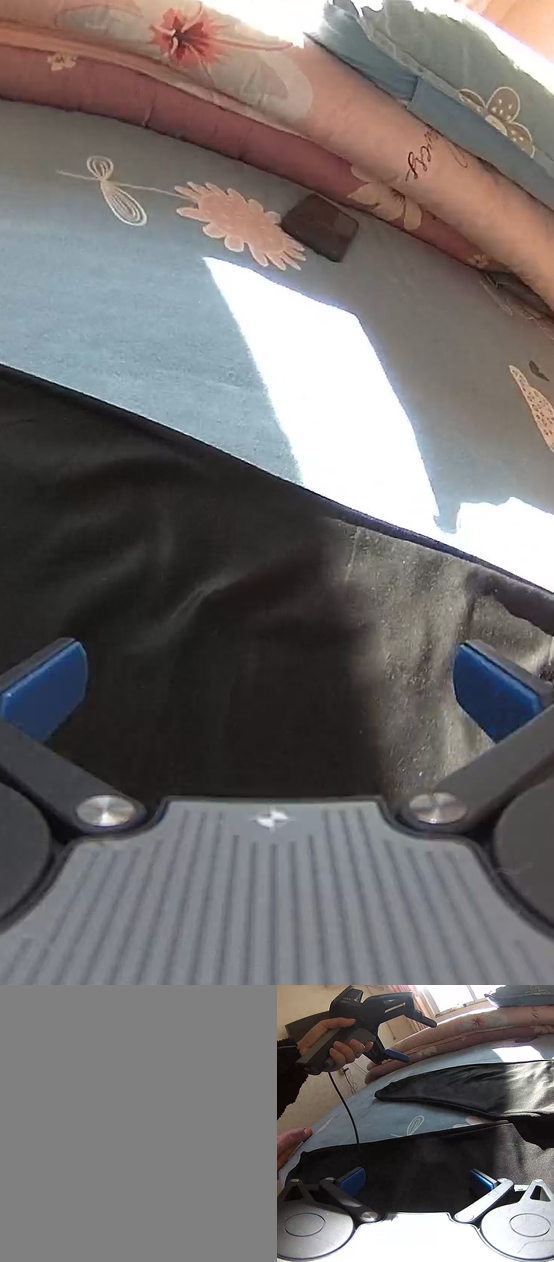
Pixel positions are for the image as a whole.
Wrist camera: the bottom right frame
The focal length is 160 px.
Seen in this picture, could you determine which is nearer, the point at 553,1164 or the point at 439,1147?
the point at 553,1164

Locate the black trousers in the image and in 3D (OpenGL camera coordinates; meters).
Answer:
[445, 1160], at (0.034, -0.042, -0.177)

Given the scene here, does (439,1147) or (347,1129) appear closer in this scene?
(439,1147)

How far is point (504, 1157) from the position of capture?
142 mm

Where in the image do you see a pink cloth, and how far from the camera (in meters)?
(282, 1145), 0.541 meters

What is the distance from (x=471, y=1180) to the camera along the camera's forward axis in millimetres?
116

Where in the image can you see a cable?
(347, 1106)

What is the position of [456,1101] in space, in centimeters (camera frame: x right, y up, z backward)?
(7.3, 3.9, -27.8)

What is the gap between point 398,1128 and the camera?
0.302m

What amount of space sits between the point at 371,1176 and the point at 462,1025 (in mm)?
874

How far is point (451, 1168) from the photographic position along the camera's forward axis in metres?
0.164

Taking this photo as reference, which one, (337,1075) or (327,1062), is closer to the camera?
(327,1062)

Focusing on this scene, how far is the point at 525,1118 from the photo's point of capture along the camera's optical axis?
156 mm

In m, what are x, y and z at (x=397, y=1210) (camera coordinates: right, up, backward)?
(-0.018, -0.087, -0.145)

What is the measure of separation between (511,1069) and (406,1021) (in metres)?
2.599

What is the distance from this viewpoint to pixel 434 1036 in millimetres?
893

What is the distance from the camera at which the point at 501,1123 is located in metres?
0.177

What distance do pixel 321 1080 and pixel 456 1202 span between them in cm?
179.1

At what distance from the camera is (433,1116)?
283 mm

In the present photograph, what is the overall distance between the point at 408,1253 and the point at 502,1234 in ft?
0.103
